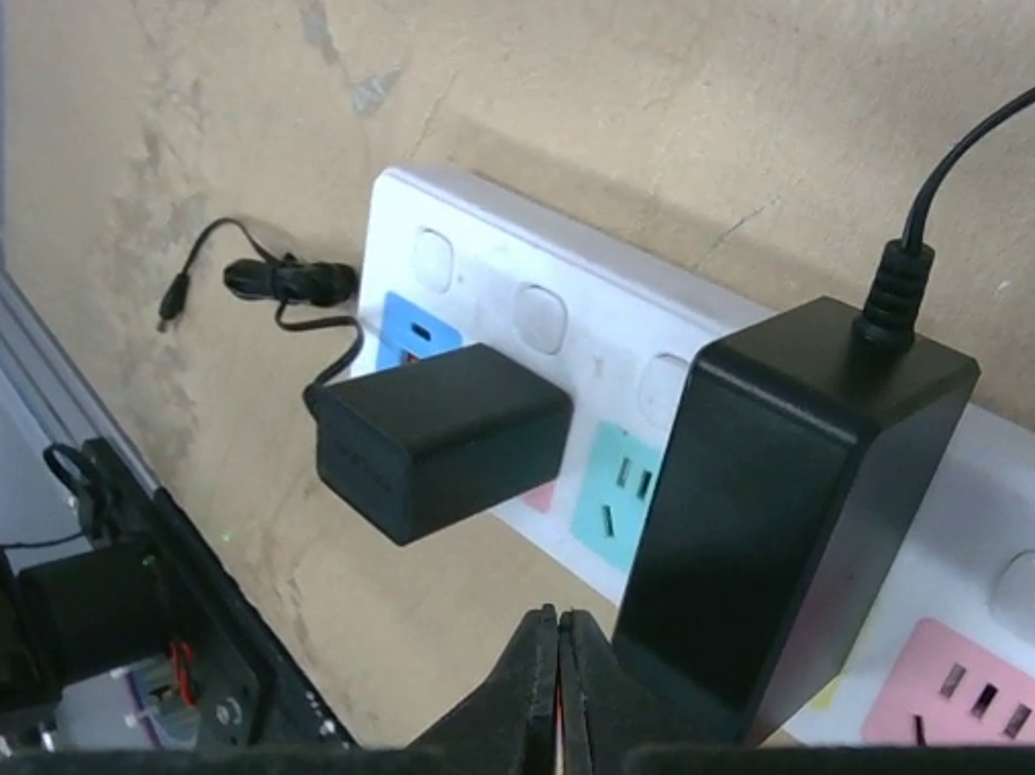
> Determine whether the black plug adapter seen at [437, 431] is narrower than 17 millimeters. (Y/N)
N
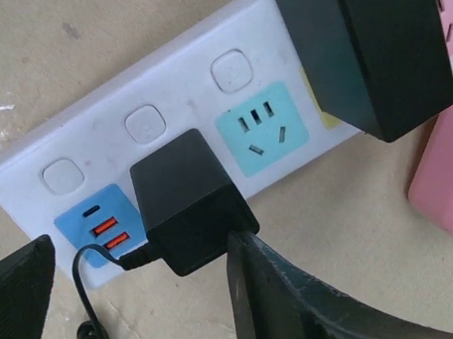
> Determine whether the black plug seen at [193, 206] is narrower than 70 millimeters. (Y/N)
Y
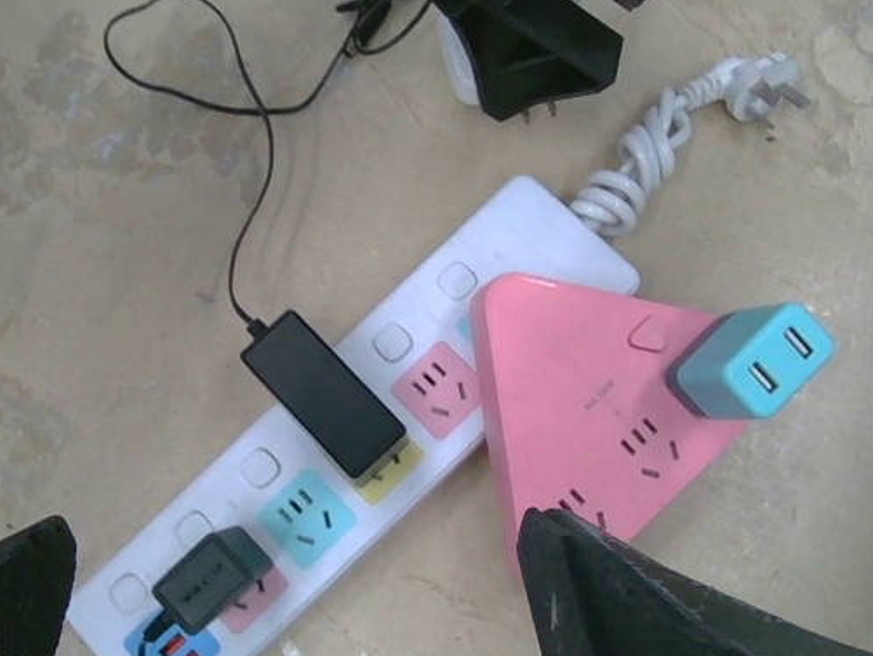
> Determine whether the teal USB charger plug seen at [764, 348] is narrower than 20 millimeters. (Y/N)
N
